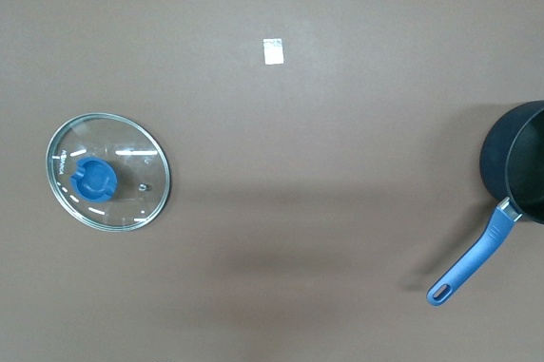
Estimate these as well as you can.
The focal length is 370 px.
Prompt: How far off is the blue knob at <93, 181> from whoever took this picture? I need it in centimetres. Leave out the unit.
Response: 48.9

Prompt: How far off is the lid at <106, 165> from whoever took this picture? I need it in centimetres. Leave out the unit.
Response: 47.9

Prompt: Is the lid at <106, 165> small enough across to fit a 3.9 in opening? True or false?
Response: false

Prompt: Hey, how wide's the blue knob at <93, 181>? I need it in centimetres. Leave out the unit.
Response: 5.5

